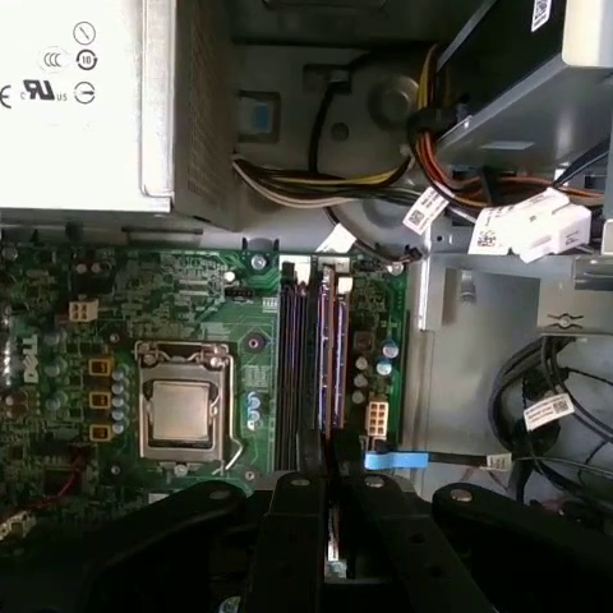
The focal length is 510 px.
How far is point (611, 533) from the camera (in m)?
0.266
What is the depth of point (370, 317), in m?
0.271
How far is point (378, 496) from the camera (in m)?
0.114
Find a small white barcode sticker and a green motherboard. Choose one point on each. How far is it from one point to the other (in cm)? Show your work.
Small white barcode sticker: pixel (552, 408), depth ≈ 25.0 cm
Green motherboard: pixel (127, 364), depth ≈ 27.3 cm
Difference in the image plane ≈ 22.0 cm
Depth difference = 27.3 − 25.0 = 2.3 cm
Total distance = √(difference in the image plane² + depth difference²) = √(22.0² + 2.3²) = 22.1 cm
